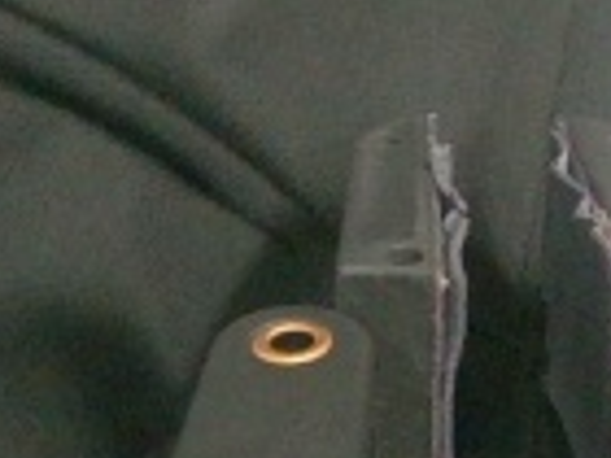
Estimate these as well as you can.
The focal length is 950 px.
Input: Does the cloth at <24, 37> lie beyond 20 centimeters of the camera? Yes or no?
Output: No
Input: Guess how far pixel <421, 455> is from the lens. [centimetres]
Output: Roughly 8.1 centimeters
Input: ok so pixel <355, 434> and pixel <242, 255>, which one is further away from the camera in this shot
Output: Pixel <242, 255>
Input: Pick the farther one: pixel <456, 63> or pixel <32, 311>.
Output: Pixel <456, 63>
